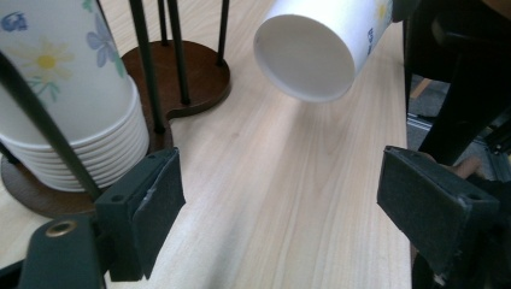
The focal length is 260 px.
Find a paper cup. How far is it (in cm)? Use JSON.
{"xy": [318, 35], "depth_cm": 11.9}
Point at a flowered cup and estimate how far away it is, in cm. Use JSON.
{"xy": [57, 45], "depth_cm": 10.3}
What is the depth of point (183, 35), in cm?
31.0
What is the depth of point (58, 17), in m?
0.099
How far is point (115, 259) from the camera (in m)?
0.067
